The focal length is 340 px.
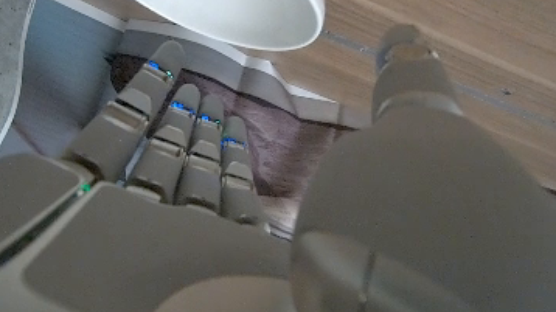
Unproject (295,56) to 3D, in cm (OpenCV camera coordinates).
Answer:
(2.3, -12.4, 45.5)

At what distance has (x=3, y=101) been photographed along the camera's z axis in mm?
637

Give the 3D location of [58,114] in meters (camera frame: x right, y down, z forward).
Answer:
(-0.318, -0.056, 0.471)

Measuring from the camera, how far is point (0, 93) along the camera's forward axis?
61.8cm

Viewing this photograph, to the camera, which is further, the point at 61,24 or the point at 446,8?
the point at 61,24

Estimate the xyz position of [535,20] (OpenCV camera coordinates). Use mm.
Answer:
(171, -84, 238)

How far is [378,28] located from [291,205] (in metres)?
0.345

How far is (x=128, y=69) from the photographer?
48.7 cm

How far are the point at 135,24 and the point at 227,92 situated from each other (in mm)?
173

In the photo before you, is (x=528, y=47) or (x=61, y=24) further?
(x=61, y=24)

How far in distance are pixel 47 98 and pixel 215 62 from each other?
0.789ft

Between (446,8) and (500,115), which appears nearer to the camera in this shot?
(446,8)

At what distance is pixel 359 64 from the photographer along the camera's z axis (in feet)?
1.340

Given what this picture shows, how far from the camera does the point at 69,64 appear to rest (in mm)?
479

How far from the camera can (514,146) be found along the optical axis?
554mm

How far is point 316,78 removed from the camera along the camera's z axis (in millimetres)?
518

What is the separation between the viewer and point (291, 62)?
0.480m

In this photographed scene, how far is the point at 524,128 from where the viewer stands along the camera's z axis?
46.3cm

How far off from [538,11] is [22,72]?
1.825ft

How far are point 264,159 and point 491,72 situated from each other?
1.096ft

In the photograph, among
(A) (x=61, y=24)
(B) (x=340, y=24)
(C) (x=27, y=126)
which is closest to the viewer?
(B) (x=340, y=24)

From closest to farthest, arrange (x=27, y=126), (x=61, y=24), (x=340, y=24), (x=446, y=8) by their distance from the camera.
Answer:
(x=446, y=8) < (x=340, y=24) < (x=27, y=126) < (x=61, y=24)

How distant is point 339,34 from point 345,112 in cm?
29.9
